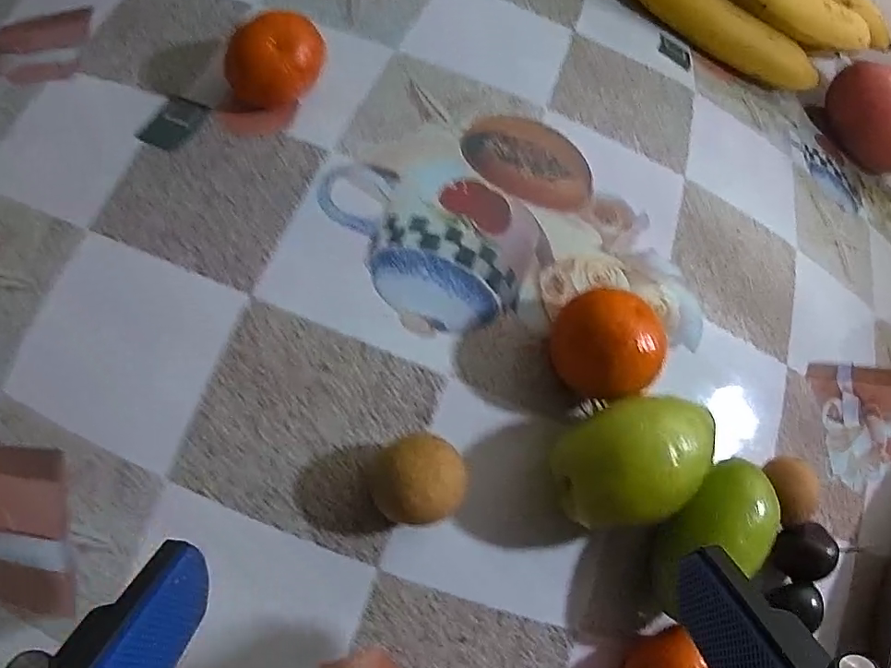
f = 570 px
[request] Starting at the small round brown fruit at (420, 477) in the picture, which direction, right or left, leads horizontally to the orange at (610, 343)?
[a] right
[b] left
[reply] [a]
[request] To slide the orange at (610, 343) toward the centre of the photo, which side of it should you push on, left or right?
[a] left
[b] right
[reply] [b]
